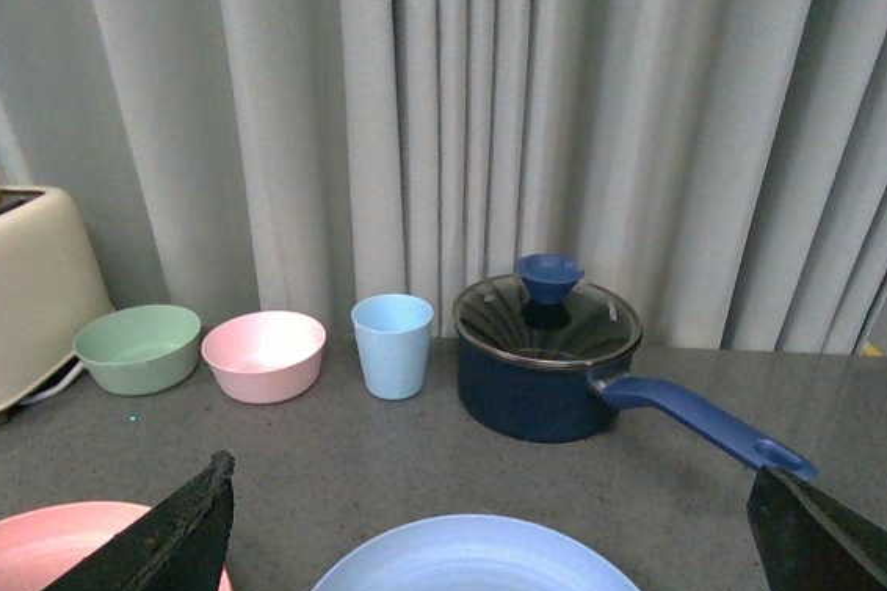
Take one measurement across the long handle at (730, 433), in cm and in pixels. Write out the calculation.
True size ≈ 15.3 cm
Edges: (613, 381), (815, 471)
Size in the image = sqrt((815 - 613)^2 + (471 - 381)^2) = 221 px
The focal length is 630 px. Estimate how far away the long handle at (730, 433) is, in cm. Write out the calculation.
Distance = focal length * true size / size in the image = 630 * 15.3 / 221 = 43.6 cm
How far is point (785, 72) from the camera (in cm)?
52.5
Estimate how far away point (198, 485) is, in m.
0.089
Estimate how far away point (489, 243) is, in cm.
64.1
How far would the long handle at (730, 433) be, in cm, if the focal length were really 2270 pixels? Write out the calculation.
Distance = focal length * true size / size in the image = 2270 * 15.3 / 221 = 157.2 cm
